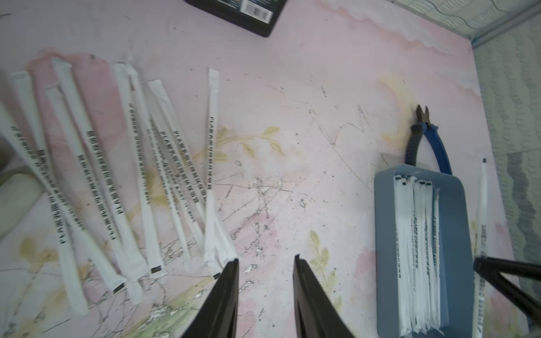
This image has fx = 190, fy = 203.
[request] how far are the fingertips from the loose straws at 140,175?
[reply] 197 millimetres
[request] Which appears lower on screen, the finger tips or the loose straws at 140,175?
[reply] the finger tips
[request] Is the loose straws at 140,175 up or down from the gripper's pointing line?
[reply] down
